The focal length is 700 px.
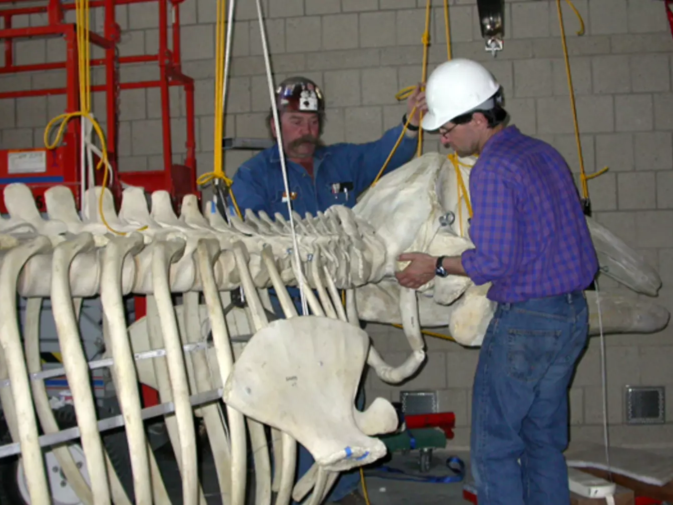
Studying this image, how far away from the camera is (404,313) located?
3.38 metres

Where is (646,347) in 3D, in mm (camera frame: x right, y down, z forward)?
(2220, 679, 4963)

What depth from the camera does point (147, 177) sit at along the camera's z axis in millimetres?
4459

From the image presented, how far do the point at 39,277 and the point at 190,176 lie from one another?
2.74 m

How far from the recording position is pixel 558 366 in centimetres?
277

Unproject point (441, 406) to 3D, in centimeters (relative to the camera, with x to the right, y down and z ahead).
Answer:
(76, 111, 508)

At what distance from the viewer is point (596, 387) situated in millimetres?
4980

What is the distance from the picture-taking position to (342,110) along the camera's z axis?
5.14m

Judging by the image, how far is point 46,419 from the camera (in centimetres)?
235

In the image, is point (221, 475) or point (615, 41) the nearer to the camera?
point (221, 475)

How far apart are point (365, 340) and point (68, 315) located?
3.11 feet

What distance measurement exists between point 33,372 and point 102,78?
3676mm

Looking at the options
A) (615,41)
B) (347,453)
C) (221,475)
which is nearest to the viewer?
(347,453)

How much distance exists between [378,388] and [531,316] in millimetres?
2582

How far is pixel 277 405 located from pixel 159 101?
12.3ft

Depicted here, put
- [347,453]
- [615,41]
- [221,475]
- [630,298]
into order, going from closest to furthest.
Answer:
1. [347,453]
2. [221,475]
3. [630,298]
4. [615,41]

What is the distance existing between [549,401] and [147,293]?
5.32ft

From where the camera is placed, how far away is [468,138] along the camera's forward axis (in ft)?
9.43

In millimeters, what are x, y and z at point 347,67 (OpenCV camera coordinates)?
(83, -1344, 5110)

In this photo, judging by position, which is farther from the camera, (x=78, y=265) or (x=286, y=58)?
(x=286, y=58)

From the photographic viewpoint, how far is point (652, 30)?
16.1ft

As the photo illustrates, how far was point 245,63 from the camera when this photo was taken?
5187 mm

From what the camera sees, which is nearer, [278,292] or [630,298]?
[278,292]
